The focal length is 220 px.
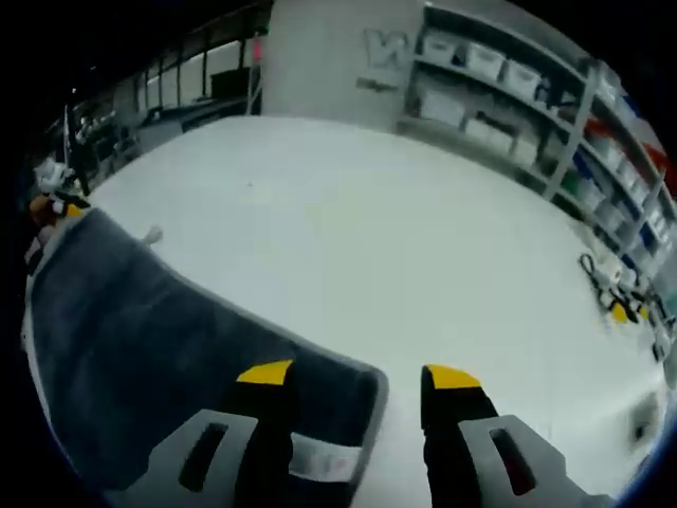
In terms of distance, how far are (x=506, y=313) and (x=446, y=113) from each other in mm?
2009

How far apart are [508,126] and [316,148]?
7.721ft

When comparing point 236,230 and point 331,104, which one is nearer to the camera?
point 236,230

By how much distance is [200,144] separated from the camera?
1.631 feet

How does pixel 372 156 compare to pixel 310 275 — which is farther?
pixel 372 156

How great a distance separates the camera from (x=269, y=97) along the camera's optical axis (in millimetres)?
2022

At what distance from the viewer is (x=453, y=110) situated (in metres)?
1.476

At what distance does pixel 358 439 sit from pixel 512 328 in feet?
0.676

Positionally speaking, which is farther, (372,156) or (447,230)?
(372,156)

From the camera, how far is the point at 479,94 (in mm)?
1492

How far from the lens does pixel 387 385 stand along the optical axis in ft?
0.497

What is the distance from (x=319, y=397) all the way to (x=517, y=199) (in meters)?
0.687

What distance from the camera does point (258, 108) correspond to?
209.2 centimetres

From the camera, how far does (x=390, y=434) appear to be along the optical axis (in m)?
0.128

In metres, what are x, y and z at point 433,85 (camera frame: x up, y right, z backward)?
(1.810, 0.801, -1.613)

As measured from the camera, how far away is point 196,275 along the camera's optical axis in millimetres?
197

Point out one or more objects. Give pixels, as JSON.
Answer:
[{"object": "small white label", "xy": [324, 457]}]

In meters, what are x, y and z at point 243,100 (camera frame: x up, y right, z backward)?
(1.922, -1.288, -1.849)
